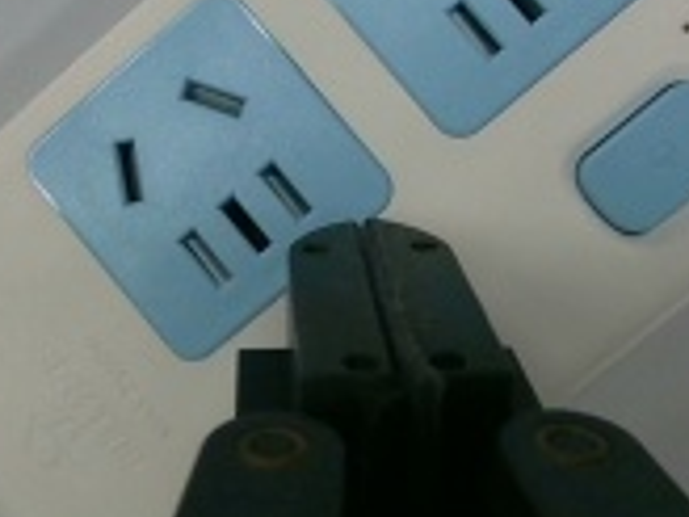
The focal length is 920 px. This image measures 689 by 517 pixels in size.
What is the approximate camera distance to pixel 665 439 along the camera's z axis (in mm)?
139

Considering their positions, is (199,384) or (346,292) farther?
(199,384)

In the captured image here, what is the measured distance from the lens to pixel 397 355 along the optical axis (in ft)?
0.26

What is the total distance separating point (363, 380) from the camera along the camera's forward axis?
0.246ft

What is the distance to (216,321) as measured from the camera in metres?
0.11

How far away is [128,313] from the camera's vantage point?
112 mm

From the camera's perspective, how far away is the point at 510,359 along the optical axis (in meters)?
0.08

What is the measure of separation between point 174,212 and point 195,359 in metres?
0.02

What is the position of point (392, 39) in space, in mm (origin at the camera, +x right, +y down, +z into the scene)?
(6, -26, 108)

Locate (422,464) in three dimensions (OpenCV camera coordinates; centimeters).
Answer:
(0.6, 1.7, 7.6)

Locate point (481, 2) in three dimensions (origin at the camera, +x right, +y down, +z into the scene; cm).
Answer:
(1.6, -3.0, 10.8)

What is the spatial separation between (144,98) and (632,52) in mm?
58

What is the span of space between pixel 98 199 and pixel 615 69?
6.4cm

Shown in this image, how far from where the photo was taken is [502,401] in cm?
7.6

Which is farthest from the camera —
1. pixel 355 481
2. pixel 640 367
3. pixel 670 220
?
pixel 640 367

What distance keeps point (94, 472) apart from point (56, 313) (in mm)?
20

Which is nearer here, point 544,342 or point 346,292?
point 346,292

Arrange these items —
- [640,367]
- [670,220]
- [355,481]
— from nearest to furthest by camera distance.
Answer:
[355,481], [670,220], [640,367]

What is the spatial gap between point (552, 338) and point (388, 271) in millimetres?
32

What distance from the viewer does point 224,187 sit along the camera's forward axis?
4.34 inches

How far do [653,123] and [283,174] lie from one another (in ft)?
0.14

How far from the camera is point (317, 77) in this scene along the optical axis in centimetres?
10.9

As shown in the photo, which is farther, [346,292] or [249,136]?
[249,136]
